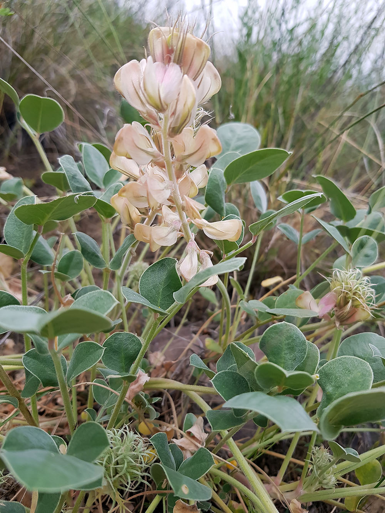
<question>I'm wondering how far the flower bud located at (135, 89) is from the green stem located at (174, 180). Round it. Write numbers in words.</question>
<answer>three centimetres</answer>
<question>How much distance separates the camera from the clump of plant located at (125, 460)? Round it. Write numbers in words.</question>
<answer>sixteen centimetres</answer>
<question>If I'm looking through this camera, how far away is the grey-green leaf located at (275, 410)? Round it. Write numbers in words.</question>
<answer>eleven centimetres</answer>
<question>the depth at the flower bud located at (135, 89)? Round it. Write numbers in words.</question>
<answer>fourteen centimetres</answer>
